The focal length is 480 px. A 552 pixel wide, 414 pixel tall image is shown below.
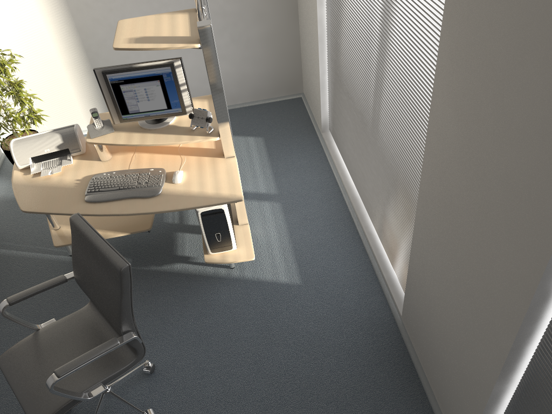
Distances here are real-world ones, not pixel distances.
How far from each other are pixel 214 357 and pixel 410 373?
1.11 metres

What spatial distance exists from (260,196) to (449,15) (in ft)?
7.86

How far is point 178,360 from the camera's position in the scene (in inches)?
110

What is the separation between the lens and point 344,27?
313cm

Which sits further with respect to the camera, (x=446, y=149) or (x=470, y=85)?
(x=446, y=149)

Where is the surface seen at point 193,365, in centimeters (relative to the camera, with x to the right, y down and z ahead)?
(-48, 92, 277)

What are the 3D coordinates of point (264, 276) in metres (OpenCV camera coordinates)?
(-0.08, 0.47, 3.20)

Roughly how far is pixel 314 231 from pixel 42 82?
2902mm

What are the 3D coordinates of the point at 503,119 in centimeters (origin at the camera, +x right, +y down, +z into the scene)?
(66, -25, 138)

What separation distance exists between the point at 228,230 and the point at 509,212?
1917 millimetres

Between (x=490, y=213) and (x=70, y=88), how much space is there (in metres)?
4.08

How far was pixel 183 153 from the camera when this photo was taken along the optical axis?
3.07m

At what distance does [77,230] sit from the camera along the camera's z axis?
7.21ft

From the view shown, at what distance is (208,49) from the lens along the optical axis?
2519 millimetres

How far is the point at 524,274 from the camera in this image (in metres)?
1.42

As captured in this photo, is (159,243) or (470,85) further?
(159,243)

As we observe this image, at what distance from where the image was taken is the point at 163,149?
3.13 meters

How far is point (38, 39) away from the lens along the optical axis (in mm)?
4133

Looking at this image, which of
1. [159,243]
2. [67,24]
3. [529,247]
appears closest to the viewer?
[529,247]

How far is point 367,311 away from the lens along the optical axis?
2.92 m

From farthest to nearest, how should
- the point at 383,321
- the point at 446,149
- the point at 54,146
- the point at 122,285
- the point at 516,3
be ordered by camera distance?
the point at 54,146 → the point at 383,321 → the point at 122,285 → the point at 446,149 → the point at 516,3

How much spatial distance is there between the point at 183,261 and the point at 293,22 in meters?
2.46

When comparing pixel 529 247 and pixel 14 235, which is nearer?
pixel 529 247
